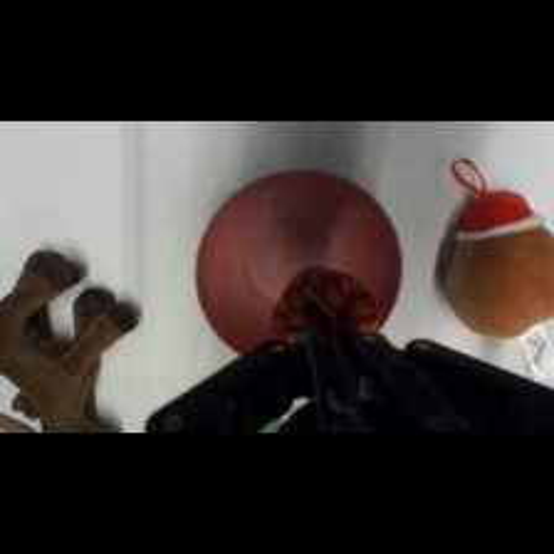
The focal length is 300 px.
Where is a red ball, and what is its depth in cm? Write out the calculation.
Location: (327, 305)
Endpoints: (278, 304), (374, 304)
Size in pixels = 374 - 278 = 96 px
Physical size ≈ 5.2 cm
Distance from the camera = focal length × physical size / size in pixels = 300 × 5.2 / 96 = 16.2 cm
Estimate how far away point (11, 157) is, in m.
0.28
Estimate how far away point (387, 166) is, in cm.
28.9
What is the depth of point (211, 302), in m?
0.27
